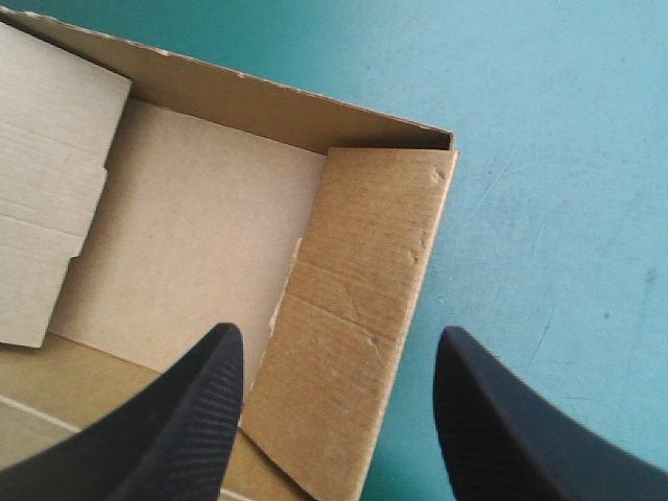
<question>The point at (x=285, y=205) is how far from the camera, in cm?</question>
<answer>36</answer>
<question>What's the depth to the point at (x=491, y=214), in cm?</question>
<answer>35</answer>
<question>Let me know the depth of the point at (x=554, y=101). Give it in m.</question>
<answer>0.35</answer>
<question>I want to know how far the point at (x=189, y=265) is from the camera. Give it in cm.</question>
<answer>35</answer>
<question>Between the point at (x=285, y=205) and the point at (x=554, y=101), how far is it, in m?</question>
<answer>0.20</answer>
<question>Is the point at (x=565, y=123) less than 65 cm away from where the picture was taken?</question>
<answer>Yep</answer>
